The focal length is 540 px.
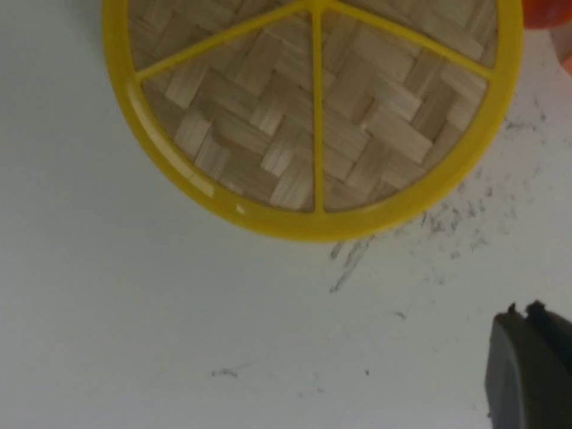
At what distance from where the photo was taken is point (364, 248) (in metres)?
0.359

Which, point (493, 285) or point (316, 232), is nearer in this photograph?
point (316, 232)

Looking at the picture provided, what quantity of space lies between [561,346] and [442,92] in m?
0.216

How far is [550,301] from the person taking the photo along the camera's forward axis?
1.159 ft

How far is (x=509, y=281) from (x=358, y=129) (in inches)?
6.12

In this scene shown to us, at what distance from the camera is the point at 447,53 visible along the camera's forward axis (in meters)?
0.290

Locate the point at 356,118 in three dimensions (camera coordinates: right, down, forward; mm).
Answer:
(38, -52, 291)

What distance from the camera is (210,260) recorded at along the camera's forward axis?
36.2cm

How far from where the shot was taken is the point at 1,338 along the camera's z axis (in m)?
0.366

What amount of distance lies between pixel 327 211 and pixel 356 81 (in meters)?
0.072

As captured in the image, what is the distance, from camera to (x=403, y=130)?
11.47 inches

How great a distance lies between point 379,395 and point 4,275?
0.261 metres

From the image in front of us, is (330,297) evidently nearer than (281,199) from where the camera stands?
No

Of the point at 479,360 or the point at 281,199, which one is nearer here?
the point at 281,199

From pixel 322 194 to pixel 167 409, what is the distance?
7.22 inches

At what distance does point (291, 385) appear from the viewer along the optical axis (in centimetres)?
35.8

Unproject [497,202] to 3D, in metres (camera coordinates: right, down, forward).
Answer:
(0.142, -0.008, 0.358)

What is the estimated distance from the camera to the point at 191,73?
0.967 ft

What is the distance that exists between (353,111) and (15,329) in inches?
10.36

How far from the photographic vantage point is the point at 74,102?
36.7 centimetres

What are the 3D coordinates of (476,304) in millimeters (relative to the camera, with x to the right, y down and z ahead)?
(126, 60, 355)
